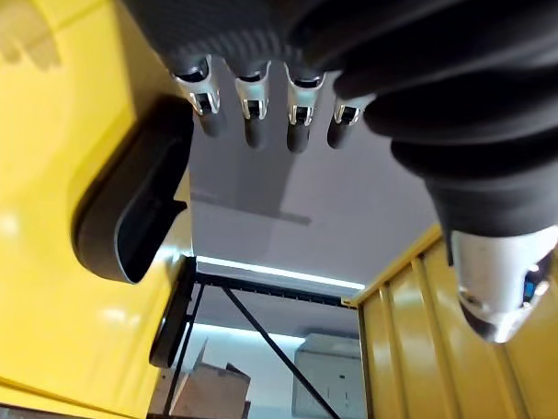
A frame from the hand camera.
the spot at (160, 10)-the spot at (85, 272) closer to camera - the spot at (160, 10)
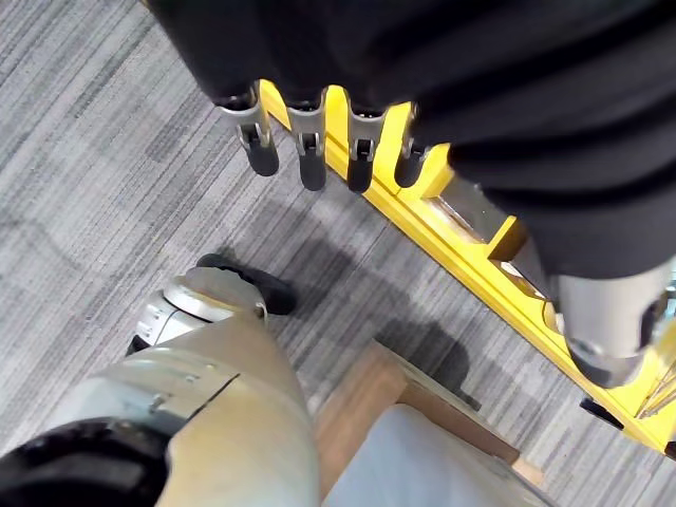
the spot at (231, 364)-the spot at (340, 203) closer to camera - the spot at (231, 364)
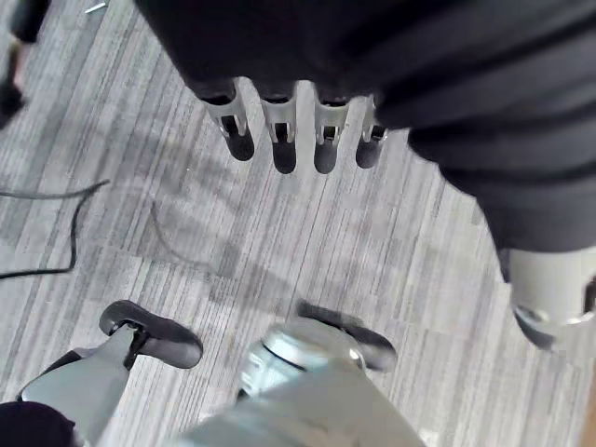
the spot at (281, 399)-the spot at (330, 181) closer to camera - the spot at (281, 399)
